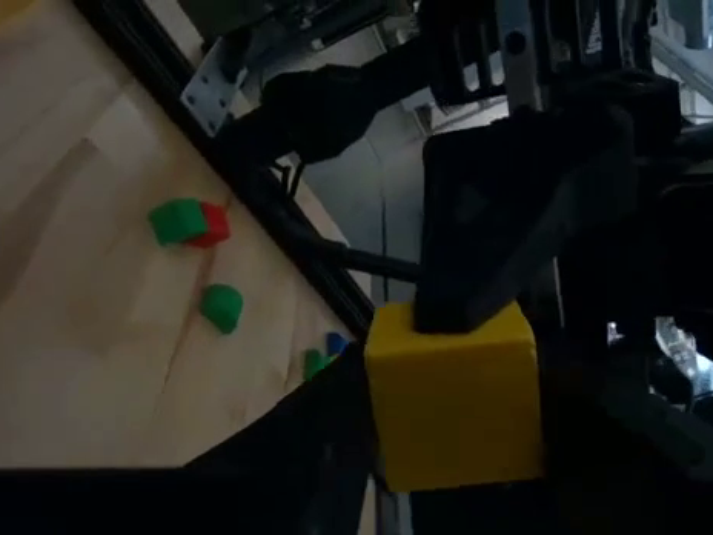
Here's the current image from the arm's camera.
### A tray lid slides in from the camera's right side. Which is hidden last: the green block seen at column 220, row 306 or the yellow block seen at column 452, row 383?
the green block

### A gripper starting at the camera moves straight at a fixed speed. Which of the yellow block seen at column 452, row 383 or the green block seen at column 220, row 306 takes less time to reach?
the yellow block

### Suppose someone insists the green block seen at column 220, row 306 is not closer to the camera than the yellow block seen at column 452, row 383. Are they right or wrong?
right

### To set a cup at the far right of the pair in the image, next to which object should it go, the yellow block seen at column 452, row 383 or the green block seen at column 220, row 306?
the yellow block

